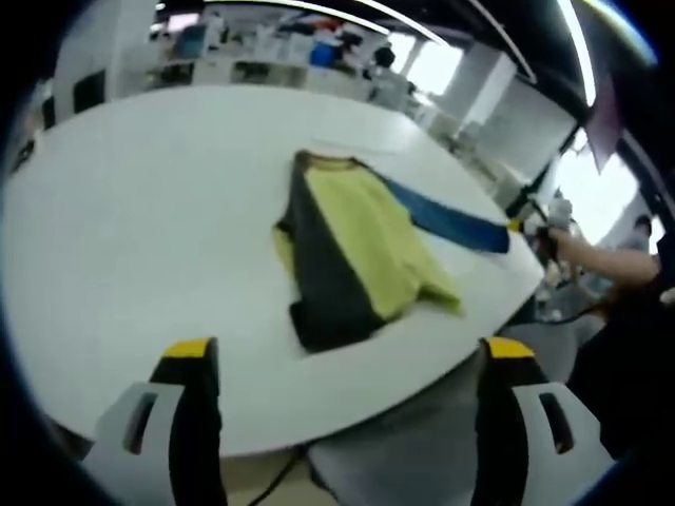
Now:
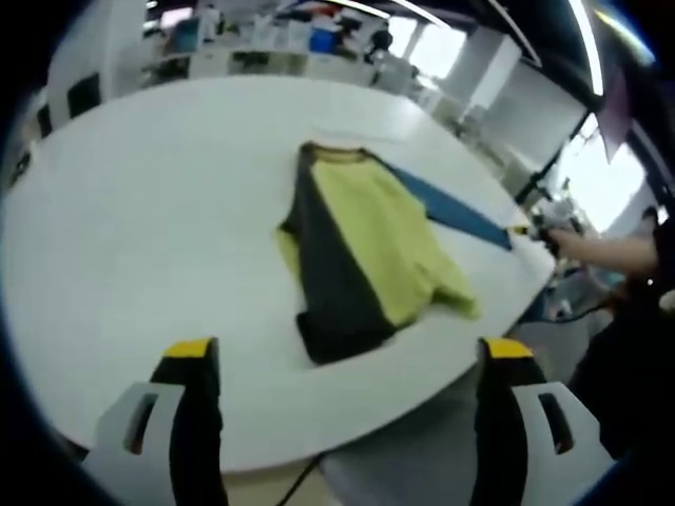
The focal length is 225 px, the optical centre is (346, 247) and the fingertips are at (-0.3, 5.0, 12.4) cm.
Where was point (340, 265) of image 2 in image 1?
[331, 261]
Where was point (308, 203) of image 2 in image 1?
[302, 205]
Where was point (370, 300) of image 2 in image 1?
[360, 295]
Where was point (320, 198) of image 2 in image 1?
[313, 201]
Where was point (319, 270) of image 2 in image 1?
[311, 265]
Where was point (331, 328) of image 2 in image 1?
[323, 319]
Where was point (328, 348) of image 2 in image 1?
[319, 338]
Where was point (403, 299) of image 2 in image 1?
[392, 295]
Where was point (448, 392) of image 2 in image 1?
[435, 387]
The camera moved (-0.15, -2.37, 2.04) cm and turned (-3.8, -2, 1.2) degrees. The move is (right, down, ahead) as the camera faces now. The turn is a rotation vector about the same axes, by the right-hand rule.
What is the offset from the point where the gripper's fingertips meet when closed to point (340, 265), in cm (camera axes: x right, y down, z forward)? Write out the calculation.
In image 1: (331, 261)
Lens distortion: small
With the camera's turn undone = (331, 261) rotated by (3.8, 2, -1.2) degrees = (339, 246)
Shift in y = 246 - 265 = -19 px
Pixels from centre = 246 - 247 = -1 px
Depth = (focal length × move down - pixels from centre × move ahead) / shift = (225 × (-2.37) - (-1) × 2.04) / (-19) = (-533.25 - (-2.04)) / (-19) = -531.21 / (-19) = 28.0 cm
Right of the camera = (x - centre x) × depth / focal length = (340 - 346) × 28.0 / 225 = -0.7 cm
Down from the camera = (y - centre y) × depth / focal length = (265 - 247) × 28.0 / 225 = 2.2 cm
From the fingertips = (right, down, depth) - fingertips = (-0.7, 2.2, 28.0) - (-0.3, 5.0, 12.4) = (-0.4, -2.8, 15.6) cm
Between the fingers? no
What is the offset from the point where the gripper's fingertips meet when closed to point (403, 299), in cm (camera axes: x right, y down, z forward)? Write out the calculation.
In image 1: (392, 295)
Lens distortion: too large to triangulate
Estimated depth ≈ 27.3 cm
Right of the camera ≈ 7.2 cm
Down from the camera ≈ 6.6 cm
From the fingertips = (right, down, depth) - fingertips = (7.2, 6.6, 27.3) - (-0.3, 5.0, 12.4) = (7.5, 1.6, 14.9) cm
Between the fingers? no
